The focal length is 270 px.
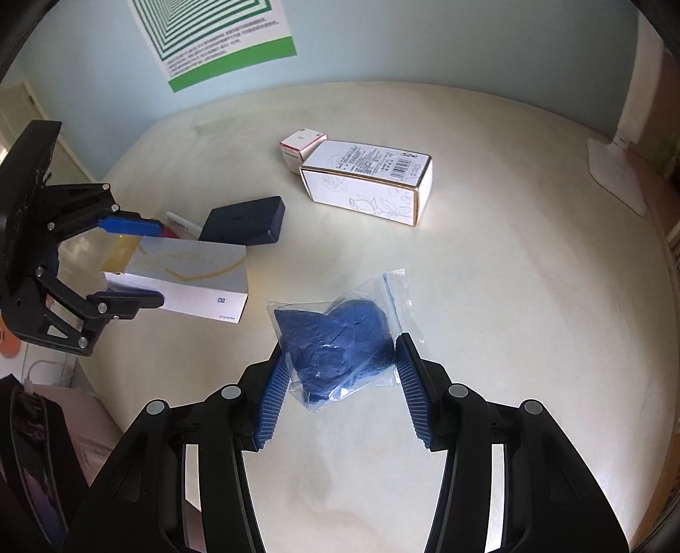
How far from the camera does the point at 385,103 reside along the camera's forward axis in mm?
360

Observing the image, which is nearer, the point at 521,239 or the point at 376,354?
the point at 376,354

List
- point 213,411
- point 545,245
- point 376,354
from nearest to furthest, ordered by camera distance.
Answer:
point 213,411
point 376,354
point 545,245

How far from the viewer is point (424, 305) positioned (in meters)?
0.194

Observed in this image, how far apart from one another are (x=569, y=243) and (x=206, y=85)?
2.844 ft

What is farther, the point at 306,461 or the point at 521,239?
the point at 521,239

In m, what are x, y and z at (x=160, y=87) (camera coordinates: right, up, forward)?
(-0.604, 0.629, 0.553)

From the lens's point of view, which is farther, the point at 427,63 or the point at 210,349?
the point at 427,63

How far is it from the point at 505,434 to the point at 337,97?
0.507 meters

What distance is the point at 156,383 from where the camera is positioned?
0.205 metres

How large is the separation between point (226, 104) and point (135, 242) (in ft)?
1.842

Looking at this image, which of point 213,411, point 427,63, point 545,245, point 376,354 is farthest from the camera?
point 427,63

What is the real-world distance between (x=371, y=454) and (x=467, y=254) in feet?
0.572

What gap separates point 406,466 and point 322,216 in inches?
9.06

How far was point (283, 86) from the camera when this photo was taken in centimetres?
49.7

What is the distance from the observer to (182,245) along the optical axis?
0.604ft

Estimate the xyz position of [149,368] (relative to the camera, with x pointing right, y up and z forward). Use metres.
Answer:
(-0.203, -0.097, 0.215)

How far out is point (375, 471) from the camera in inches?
5.62

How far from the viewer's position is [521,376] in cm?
15.0

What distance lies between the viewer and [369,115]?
344 mm

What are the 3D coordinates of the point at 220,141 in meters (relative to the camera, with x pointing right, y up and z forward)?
(-0.221, 0.248, 0.406)

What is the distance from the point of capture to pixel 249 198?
29.8 centimetres

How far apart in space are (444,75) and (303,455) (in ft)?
1.926
